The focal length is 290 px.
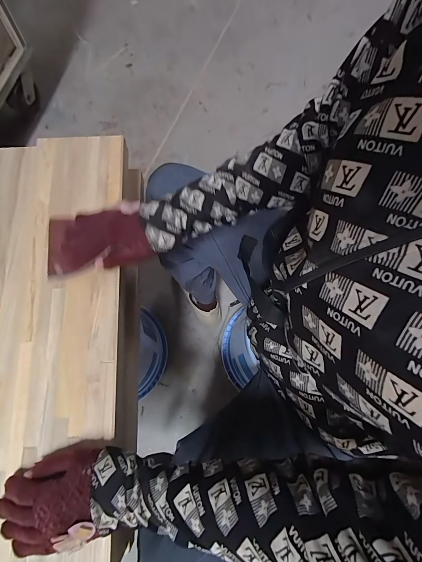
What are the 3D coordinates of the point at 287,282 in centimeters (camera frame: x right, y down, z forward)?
(6.3, 0.3, 24.5)

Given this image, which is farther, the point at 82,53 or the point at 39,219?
the point at 82,53

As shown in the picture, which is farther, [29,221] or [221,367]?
[221,367]

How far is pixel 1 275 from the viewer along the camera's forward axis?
45.8 centimetres

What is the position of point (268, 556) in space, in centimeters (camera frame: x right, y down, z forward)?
(4.4, 21.1, 20.8)

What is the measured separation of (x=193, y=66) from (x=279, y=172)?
3.921 ft

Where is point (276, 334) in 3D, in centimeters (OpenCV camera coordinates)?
(8.4, 7.2, 37.8)

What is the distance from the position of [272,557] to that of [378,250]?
0.234 metres

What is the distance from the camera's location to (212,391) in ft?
2.737

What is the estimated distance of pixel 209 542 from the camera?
24.3 centimetres

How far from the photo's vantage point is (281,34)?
1.344m

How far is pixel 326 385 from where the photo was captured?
9.38 inches

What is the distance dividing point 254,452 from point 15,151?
2.121 ft

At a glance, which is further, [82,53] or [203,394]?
[82,53]

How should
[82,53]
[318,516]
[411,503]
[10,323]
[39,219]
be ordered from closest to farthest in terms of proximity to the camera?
1. [411,503]
2. [318,516]
3. [10,323]
4. [39,219]
5. [82,53]

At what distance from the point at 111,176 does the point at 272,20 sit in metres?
1.368

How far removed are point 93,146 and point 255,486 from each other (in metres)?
0.539

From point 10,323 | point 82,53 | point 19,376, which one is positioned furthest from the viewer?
point 82,53

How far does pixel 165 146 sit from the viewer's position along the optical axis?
1133 mm

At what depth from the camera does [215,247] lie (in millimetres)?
545

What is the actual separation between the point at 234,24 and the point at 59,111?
0.822m

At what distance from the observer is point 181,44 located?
1333mm

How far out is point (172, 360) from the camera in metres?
0.864
